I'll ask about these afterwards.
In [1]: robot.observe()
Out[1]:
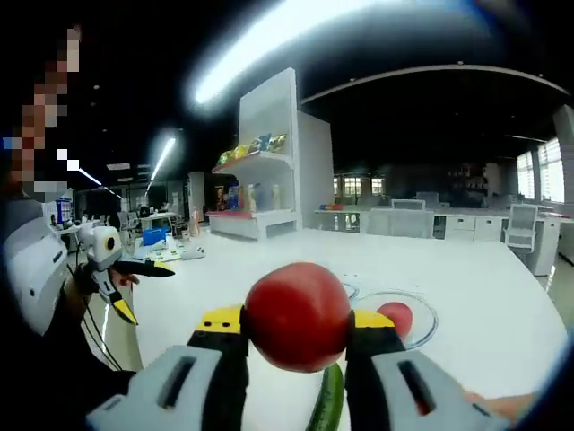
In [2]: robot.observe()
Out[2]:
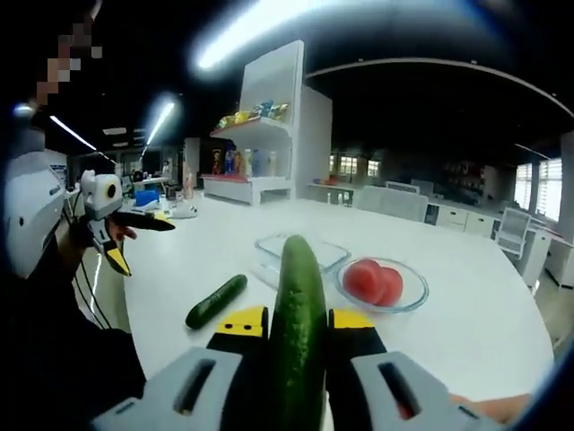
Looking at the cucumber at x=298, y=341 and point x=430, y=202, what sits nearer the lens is the cucumber at x=298, y=341.
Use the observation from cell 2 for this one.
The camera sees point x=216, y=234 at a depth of 61.8 cm.
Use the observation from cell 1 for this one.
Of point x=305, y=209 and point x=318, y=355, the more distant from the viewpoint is point x=305, y=209.
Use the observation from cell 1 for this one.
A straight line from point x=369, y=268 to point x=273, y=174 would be 102.5 cm long.
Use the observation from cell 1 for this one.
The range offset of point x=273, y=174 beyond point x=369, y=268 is 79.0 cm.
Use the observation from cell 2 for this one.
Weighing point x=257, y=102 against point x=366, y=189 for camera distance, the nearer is point x=366, y=189.
